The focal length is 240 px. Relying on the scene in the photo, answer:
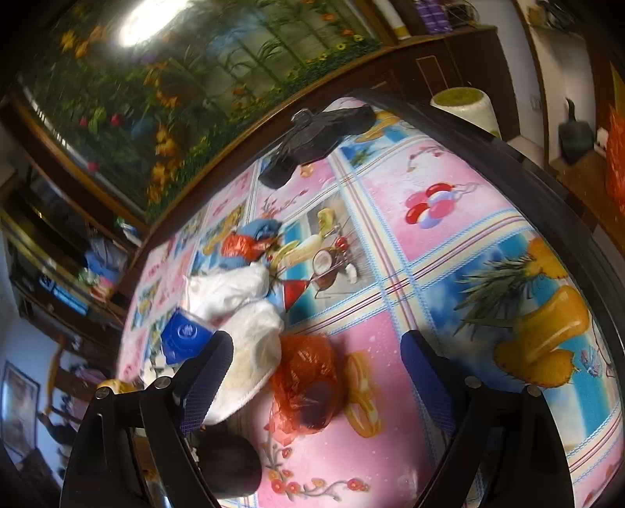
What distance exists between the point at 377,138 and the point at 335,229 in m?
0.143

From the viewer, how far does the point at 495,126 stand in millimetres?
624

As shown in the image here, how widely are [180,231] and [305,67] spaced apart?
95.7cm

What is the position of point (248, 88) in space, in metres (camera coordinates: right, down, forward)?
(-0.333, -0.875, 0.905)

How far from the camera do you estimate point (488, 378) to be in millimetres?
84

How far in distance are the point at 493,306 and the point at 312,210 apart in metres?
0.195

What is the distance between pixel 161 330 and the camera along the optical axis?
0.334 m

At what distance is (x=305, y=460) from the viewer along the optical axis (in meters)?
0.115

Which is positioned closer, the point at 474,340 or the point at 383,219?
the point at 474,340

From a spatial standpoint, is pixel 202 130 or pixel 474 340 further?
pixel 202 130

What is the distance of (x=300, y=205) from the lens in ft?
0.889

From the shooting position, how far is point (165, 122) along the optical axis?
0.895 meters

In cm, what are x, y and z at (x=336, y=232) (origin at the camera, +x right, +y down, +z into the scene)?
(1.7, -3.1, 20.7)

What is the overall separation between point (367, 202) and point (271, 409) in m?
0.185

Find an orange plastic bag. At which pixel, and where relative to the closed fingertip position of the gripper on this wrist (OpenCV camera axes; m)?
(309, 387), offset (-0.005, 0.026, -0.015)

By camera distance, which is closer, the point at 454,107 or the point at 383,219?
the point at 383,219

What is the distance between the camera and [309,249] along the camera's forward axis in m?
0.219

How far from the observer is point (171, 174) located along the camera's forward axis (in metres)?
1.109
